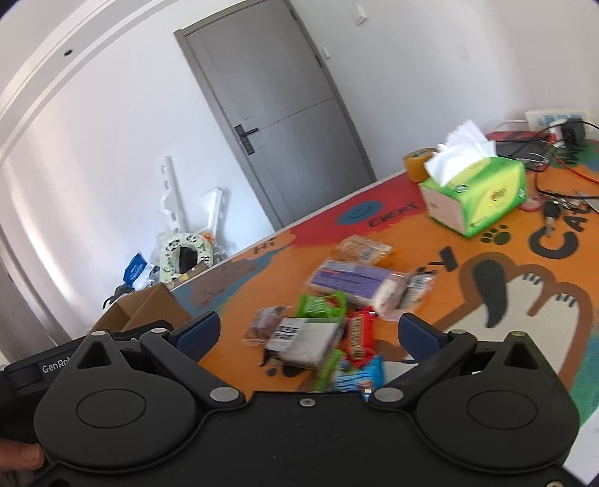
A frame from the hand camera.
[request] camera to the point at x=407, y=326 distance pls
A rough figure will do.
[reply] 0.11m
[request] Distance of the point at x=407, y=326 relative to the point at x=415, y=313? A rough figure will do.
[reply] 0.16m
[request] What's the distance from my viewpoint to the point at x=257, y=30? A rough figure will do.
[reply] 1.54m
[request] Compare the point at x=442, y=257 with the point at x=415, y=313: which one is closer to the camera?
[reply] the point at x=415, y=313
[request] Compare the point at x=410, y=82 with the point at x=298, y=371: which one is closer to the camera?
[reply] the point at x=298, y=371
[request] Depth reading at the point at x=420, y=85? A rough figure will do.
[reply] 0.92m
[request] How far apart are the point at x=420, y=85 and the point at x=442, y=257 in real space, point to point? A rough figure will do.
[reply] 0.94m
